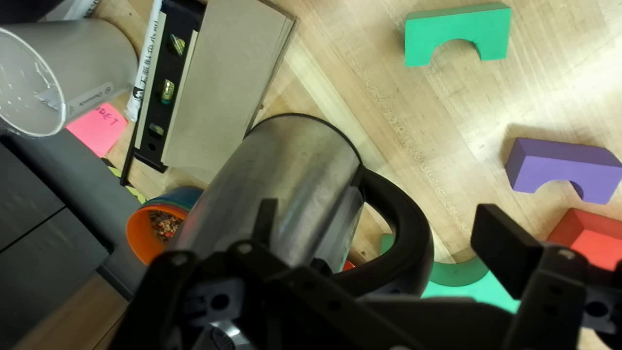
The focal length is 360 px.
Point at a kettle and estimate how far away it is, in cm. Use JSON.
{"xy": [294, 180], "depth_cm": 30.2}
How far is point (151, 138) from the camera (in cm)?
44.3
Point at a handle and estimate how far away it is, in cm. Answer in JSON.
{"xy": [396, 273], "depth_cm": 23.3}
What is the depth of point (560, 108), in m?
0.316
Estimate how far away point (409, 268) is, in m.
0.240
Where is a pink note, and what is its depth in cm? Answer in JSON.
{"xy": [98, 128], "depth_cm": 47.3}
